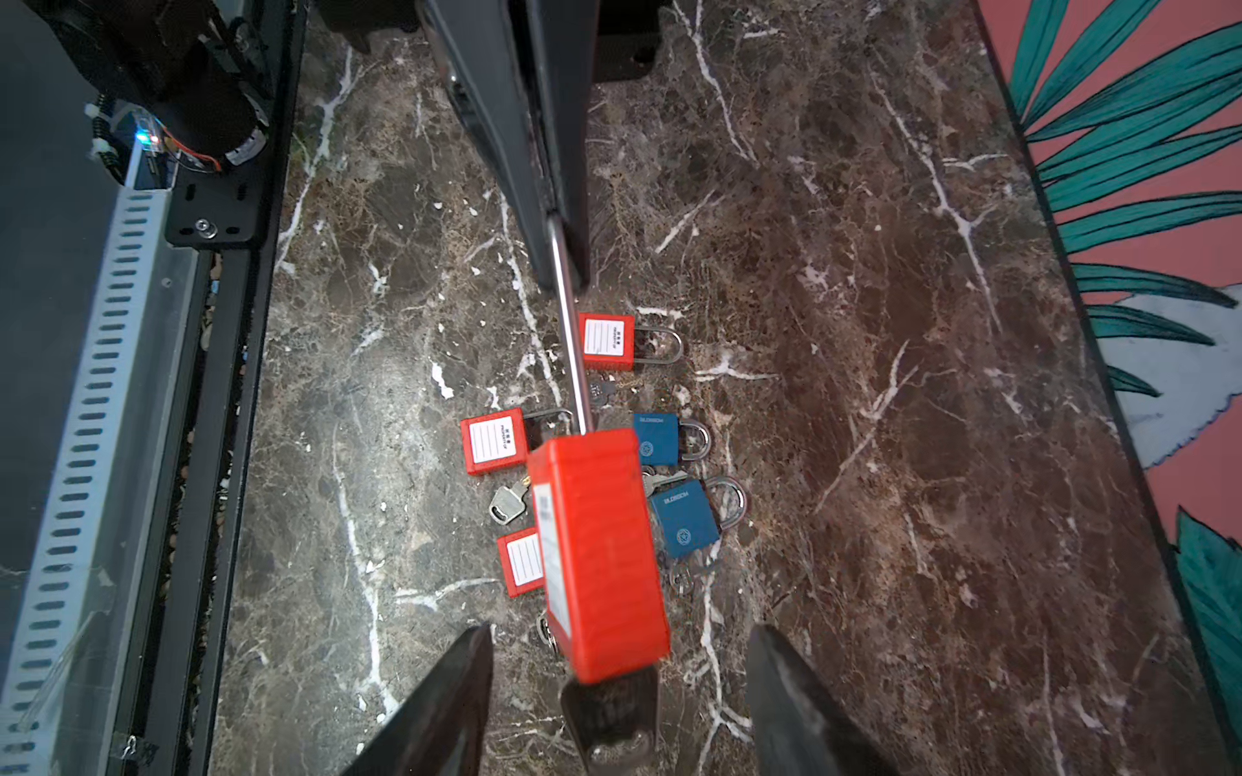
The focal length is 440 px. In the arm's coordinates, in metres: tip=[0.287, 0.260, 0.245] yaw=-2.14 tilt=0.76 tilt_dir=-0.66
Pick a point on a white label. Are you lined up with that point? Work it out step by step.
White label: at (545, 513)
Spot straight below the gripper: (611, 649)
Gap right in the image ≈ -0.015 m
Gap up in the image ≈ 0.027 m
Image right, in the arm's axes = (cos(yaw), sin(yaw)) = (cos(-2.14), sin(-2.14)) = (-0.539, -0.842)
Image up, in the arm's axes = (-sin(yaw), cos(yaw)) = (0.842, -0.539)
Move = gap right × image right + gap up × image up = -0.015 × (-0.539, -0.842) + 0.027 × (0.842, -0.539) = (0.031, -0.002) m
Goal = tip + move = (0.287, 0.260) + (0.031, -0.002) = (0.318, 0.258) m
Distance to move = √(0.031² + (-0.002)²) = 0.031 m
Lined up (within 0.02 m)? 0.031 ≥ 0.02, so no
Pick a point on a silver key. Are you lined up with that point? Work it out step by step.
Silver key: at (506, 507)
Spot straight below the gripper: (611, 649)
Gap right in the image ≈ -0.058 m
Gap up in the image ≈ 0.044 m
Image right, in the arm's axes = (cos(yaw), sin(yaw)) = (cos(-2.14), sin(-2.14)) = (-0.539, -0.842)
Image up, in the arm's axes = (-sin(yaw), cos(yaw)) = (0.842, -0.539)
Move = gap right × image right + gap up × image up = -0.058 × (-0.539, -0.842) + 0.044 × (0.842, -0.539) = (0.068, 0.025) m
Goal = tip + move = (0.287, 0.260) + (0.068, 0.025) = (0.355, 0.285) m
Distance to move = √(0.068² + 0.025²) = 0.072 m
Lined up (within 0.02 m)? 0.072 ≥ 0.02, so no
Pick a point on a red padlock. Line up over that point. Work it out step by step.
Red padlock: at (605, 332)
Spot straight below the gripper: (611, 649)
Gap right in the image ≈ 0.015 m
Gap up in the image ≈ 0.168 m
Image right, in the arm's axes = (cos(yaw), sin(yaw)) = (cos(-2.14), sin(-2.14)) = (-0.539, -0.842)
Image up, in the arm's axes = (-sin(yaw), cos(yaw)) = (0.842, -0.539)
Move = gap right × image right + gap up × image up = 0.015 × (-0.539, -0.842) + 0.168 × (0.842, -0.539) = (0.133, -0.103) m
Goal = tip + move = (0.287, 0.260) + (0.133, -0.103) = (0.420, 0.157) m
Distance to move = √(0.133² + (-0.103)²) = 0.168 m
Lined up already (within 0.02 m)? 0.168 ≥ 0.02, so no
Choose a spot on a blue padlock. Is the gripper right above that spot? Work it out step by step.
Blue padlock: at (657, 427)
Spot straight below the gripper: (611, 649)
Gap right in the image ≈ 0.054 m
Gap up in the image ≈ 0.099 m
Image right, in the arm's axes = (cos(yaw), sin(yaw)) = (cos(-2.14), sin(-2.14)) = (-0.539, -0.842)
Image up, in the arm's axes = (-sin(yaw), cos(yaw)) = (0.842, -0.539)
Move = gap right × image right + gap up × image up = 0.054 × (-0.539, -0.842) + 0.099 × (0.842, -0.539) = (0.054, -0.099) m
Goal = tip + move = (0.287, 0.260) + (0.054, -0.099) = (0.341, 0.161) m
Distance to move = √(0.054² + (-0.099)²) = 0.113 m
Lined up (within 0.02 m)? 0.113 ≥ 0.02, so no
